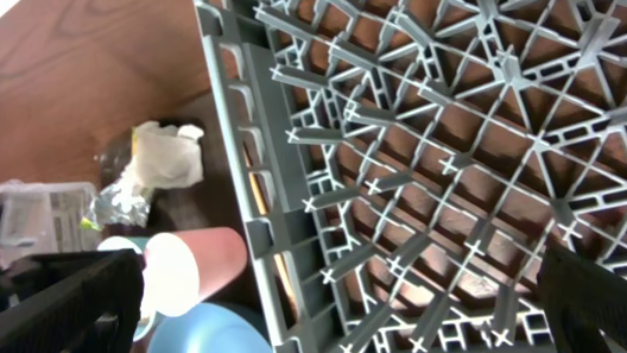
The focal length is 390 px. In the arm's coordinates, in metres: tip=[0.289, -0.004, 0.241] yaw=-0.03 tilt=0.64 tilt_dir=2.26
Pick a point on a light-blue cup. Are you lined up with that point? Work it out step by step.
Light-blue cup: pixel (210, 329)
Going straight down, the gripper lands at: (475, 191)
Offset right in the image ~ -0.283 m
Offset up in the image ~ -0.171 m
Image right, in the arm's axes = (cos(yaw), sin(yaw)) = (cos(-0.03), sin(-0.03)) = (1.000, -0.030)
Image up, in the arm's axes = (-sin(yaw), cos(yaw)) = (0.030, 1.000)
Move = offset right * image right + offset up * image up = -0.283 * (1.000, -0.030) + (-0.171) * (0.030, 1.000) = (-0.288, -0.163) m
Target = tip + move = (0.289, -0.004) + (-0.288, -0.163) = (0.001, -0.167) m
Length of the move = sqrt((-0.288)**2 + (-0.163)**2) = 0.331 m
Lined up (within 0.02 m)? 0.331 >= 0.02, so no
